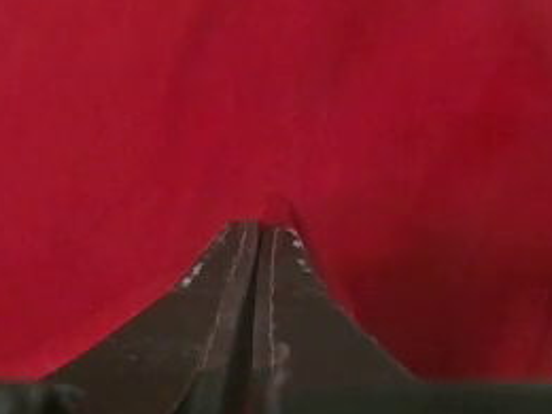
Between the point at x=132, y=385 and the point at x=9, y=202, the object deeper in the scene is the point at x=9, y=202.
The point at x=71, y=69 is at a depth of twenty-eight centimetres.
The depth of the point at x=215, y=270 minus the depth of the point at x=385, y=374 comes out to four centimetres.
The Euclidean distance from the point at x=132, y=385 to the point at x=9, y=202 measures twenty-four centimetres.
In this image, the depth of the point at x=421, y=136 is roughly twenty-two centimetres.
